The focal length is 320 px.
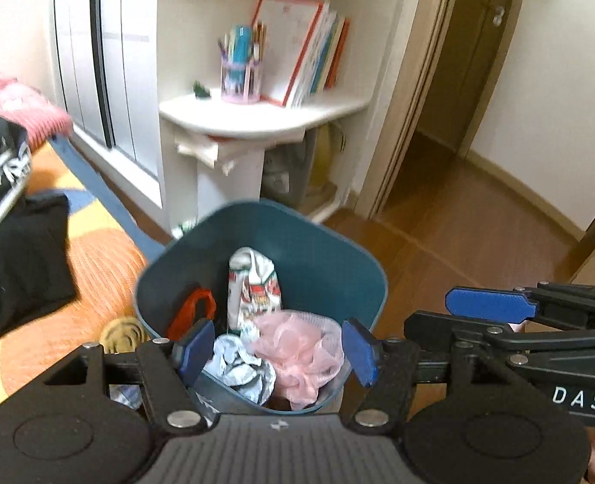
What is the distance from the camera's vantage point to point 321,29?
614 mm

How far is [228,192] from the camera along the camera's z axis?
80.0 cm

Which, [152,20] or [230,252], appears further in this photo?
[152,20]

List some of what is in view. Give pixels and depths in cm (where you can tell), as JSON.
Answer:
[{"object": "printed white carton", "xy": [252, 289], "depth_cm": 40.9}, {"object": "crumpled white-grey paper", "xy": [238, 365], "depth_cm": 30.1}, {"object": "red plastic bag", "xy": [192, 310], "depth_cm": 39.2}, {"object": "orange patterned bed", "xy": [64, 334], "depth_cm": 28.3}, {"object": "doorway", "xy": [453, 112], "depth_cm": 169.9}, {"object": "pink mesh wad", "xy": [303, 352]}]

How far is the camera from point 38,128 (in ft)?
1.591

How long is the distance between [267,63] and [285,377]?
26.64 inches

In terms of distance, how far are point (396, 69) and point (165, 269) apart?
81.5cm

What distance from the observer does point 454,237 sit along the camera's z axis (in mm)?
1169

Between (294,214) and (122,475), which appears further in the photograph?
(294,214)

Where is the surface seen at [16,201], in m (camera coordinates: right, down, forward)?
(-0.408, -0.064, 0.333)

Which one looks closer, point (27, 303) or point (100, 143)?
point (27, 303)

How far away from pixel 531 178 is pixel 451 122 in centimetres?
62.5

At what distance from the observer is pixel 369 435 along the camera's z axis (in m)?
0.052

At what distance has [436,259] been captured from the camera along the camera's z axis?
1062mm

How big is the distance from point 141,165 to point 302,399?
94.7cm

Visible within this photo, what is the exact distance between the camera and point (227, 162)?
2.228ft

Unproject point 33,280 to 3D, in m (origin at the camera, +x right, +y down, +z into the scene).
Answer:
(-0.312, 0.044, 0.283)

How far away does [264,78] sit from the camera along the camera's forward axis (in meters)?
0.699
